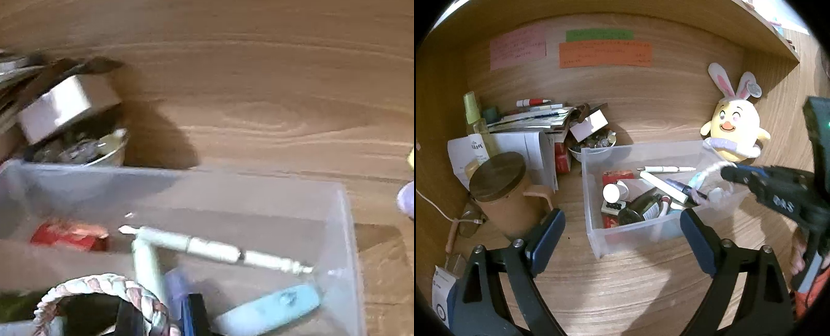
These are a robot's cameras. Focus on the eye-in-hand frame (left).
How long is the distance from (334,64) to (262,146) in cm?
11.0

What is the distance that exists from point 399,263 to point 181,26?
276 millimetres

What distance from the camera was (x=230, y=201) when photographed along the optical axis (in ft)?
0.85

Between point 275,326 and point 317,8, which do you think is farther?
point 317,8

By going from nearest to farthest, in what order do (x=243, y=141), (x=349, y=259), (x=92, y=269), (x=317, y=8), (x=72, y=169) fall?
(x=349, y=259) < (x=92, y=269) < (x=72, y=169) < (x=317, y=8) < (x=243, y=141)

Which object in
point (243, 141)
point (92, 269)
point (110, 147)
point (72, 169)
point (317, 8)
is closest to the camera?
point (92, 269)

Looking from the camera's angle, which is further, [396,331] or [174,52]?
[174,52]

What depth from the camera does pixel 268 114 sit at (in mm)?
361

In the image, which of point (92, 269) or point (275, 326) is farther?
point (92, 269)

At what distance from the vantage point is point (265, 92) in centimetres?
35.0

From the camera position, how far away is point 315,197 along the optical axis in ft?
0.81

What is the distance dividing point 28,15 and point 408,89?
1.249ft

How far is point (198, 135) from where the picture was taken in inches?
15.20

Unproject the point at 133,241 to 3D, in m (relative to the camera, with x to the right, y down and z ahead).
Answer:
(-0.056, 0.056, 0.285)

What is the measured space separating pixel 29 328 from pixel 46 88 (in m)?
0.21

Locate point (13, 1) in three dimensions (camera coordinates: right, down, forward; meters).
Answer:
(-0.195, -0.184, 0.337)

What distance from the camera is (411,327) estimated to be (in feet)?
0.73

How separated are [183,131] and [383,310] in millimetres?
253

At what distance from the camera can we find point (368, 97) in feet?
1.08

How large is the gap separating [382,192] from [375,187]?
10 millimetres

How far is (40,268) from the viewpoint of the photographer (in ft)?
0.74

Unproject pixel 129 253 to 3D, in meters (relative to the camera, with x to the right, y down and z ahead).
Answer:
(-0.060, 0.066, 0.284)

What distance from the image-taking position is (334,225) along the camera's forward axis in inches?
9.25
